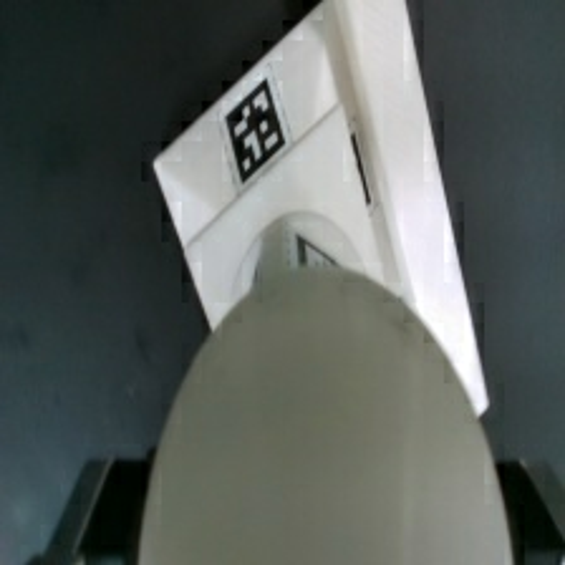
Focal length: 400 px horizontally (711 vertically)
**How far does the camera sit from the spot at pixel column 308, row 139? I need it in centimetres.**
12.3

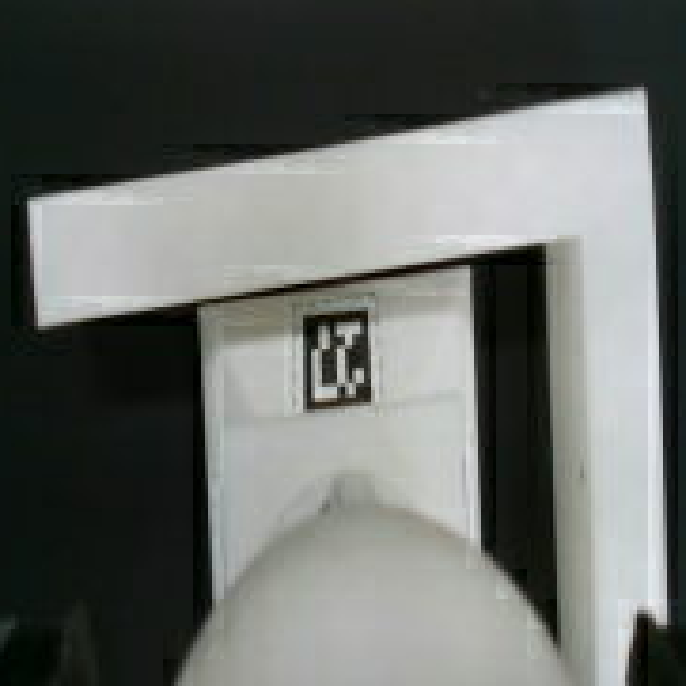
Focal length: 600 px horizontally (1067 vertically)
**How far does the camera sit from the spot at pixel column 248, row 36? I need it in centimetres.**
18.9

